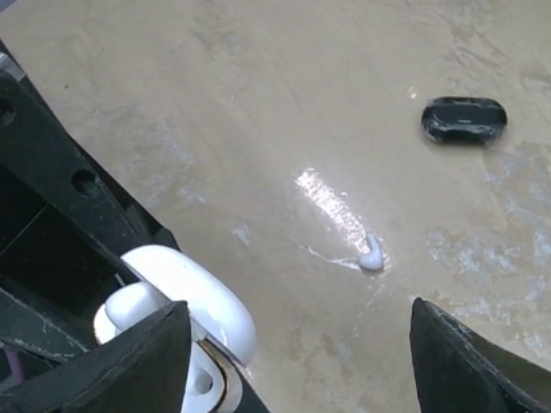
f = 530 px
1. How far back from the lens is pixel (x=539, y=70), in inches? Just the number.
17.4
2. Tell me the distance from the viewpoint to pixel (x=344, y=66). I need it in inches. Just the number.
19.2
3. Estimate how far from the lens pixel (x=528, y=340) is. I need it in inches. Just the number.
14.3
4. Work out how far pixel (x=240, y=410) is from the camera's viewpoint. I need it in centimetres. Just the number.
39.0
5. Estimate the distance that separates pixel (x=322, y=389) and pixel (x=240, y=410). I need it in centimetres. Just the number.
6.6
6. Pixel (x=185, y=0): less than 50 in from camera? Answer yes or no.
Yes.
